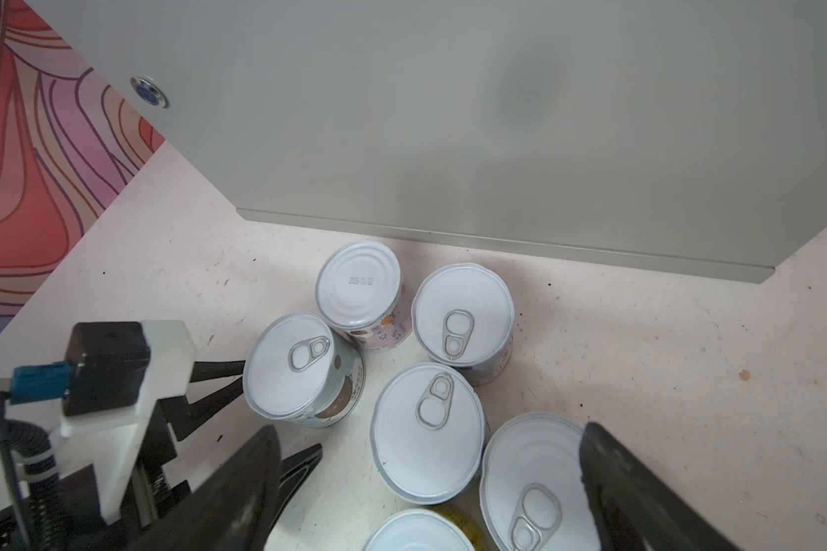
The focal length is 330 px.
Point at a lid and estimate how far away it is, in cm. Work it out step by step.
Pixel: (429, 423)
Endpoints: (372, 423), (483, 443)
Size in the image = sqrt((483 - 372)**2 + (443 - 423)**2) = 113 px
Real size ~ 7.3 cm
Distance from the camera = focal length * real size / size in the image = 330 * 7.3 / 113 = 21.3 cm
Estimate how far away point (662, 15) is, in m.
0.142
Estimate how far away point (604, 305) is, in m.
0.282
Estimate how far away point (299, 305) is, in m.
0.350
